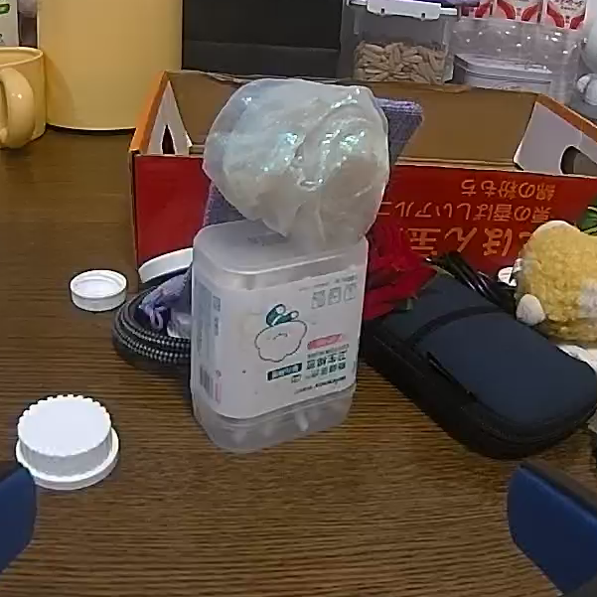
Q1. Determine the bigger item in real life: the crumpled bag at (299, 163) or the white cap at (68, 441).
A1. crumpled bag

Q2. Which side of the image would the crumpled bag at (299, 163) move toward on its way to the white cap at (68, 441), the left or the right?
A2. left

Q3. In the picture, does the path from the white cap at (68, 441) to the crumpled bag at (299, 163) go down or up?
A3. up

